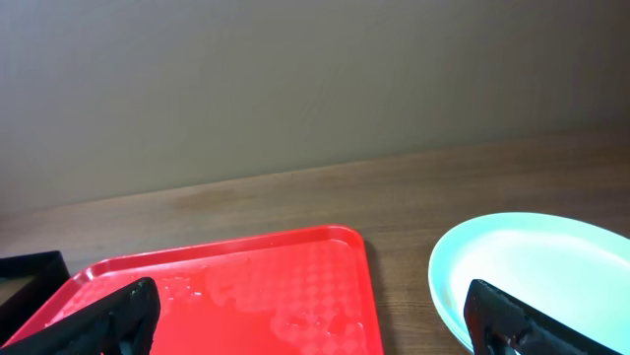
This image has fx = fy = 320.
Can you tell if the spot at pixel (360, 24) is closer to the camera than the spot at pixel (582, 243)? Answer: No
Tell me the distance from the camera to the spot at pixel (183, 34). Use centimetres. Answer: 55.6
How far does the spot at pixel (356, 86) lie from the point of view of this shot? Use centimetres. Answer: 57.0
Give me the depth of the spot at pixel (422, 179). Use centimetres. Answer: 50.6
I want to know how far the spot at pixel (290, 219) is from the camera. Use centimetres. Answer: 48.4
